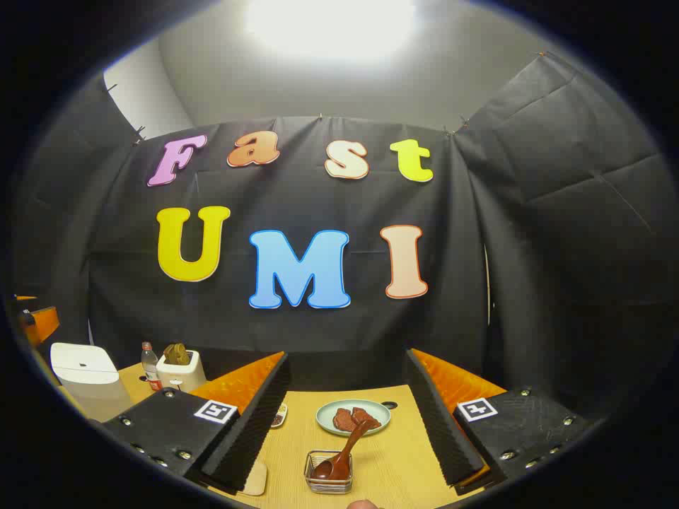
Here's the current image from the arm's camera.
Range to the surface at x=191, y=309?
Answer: 0.715 m
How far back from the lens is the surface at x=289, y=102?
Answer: 1.698 m
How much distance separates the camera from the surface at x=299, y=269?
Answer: 0.822 m
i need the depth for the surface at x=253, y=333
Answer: 0.744 m
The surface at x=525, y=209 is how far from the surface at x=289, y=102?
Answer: 2.183 m
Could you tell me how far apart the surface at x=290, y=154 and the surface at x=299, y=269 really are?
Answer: 0.583 m
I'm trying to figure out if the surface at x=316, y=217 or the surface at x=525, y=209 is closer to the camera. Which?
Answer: the surface at x=525, y=209
